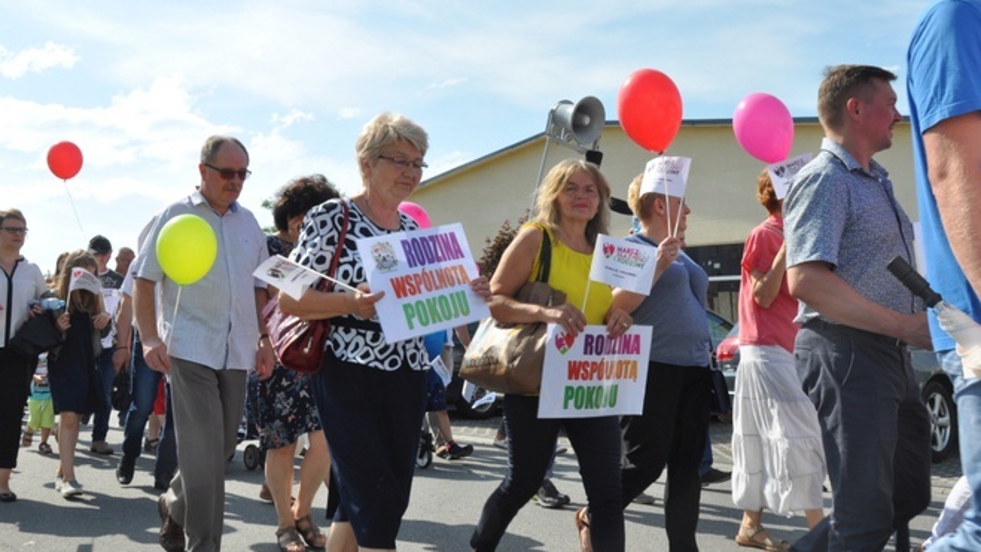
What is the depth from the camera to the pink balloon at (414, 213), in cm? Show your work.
Edges: (401, 201), (430, 226)
Real size across the view ≈ 27.2 cm
Size in the image = sqrt((430 - 401)^2 + (226 - 201)^2) = 38 px
Focal length ≈ 1040 px
Distance = focal length * real size / size in the image = 1040 * 27.2 / 38 = 744.4 cm
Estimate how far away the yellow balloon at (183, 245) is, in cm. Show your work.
Edges: (186, 213), (186, 285)
Real size across the view ≈ 33.7 cm
Size in the image = 285 - 213 = 72 px
Distance = focal length * real size / size in the image = 1040 * 33.7 / 72 = 486.8 cm
